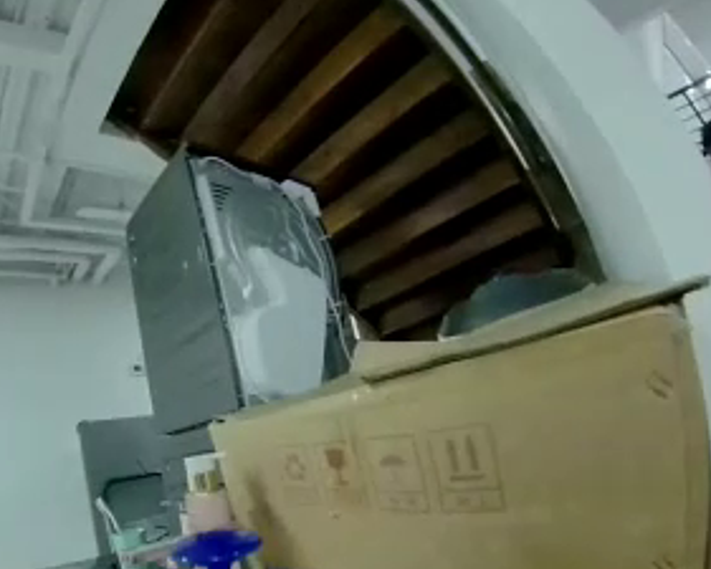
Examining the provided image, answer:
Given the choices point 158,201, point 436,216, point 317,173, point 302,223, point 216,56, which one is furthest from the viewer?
point 436,216

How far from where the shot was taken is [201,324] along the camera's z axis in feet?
3.213

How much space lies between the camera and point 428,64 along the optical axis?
1712 mm

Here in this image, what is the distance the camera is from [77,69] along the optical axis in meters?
1.269

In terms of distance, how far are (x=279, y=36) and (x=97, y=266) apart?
2006mm

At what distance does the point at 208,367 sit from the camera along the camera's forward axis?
940 millimetres

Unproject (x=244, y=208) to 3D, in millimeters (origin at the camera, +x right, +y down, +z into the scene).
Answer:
(-326, -243, 1177)

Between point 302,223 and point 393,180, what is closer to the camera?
point 302,223

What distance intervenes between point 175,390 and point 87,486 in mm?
1557

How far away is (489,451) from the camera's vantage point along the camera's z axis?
0.276 m

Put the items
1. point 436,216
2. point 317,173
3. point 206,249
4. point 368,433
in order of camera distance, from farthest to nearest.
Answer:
point 436,216 > point 317,173 > point 206,249 > point 368,433

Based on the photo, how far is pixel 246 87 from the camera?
170.0cm

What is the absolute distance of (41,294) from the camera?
213.5 cm

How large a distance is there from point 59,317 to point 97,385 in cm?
59.9

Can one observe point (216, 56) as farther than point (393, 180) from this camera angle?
No

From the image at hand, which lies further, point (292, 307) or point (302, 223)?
point (302, 223)

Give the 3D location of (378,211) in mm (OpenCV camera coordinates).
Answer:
(132, -406, 2291)

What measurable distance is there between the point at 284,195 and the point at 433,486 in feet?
4.031

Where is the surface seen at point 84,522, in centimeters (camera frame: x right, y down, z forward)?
(-158.7, 147.2, 164.2)

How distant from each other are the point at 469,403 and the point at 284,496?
23.7 cm

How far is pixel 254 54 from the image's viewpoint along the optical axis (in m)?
1.617

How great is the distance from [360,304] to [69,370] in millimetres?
2094

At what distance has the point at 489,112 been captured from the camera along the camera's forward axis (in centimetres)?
173.2
